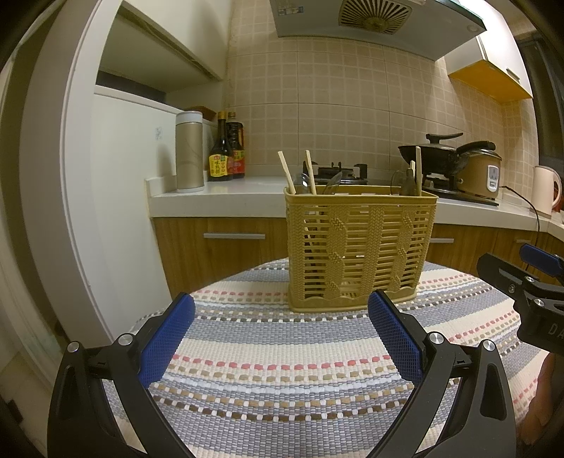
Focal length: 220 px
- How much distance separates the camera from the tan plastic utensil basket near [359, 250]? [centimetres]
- It's 22.6 cm away.
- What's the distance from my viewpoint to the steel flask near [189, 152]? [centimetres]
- Its depth is about 45.4 cm.
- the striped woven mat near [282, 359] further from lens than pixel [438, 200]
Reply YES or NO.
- NO
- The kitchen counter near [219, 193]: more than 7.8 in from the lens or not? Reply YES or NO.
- YES
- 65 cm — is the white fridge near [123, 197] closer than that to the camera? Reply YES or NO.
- YES
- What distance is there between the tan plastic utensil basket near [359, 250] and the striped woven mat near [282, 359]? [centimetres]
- Close to 14.0 cm.
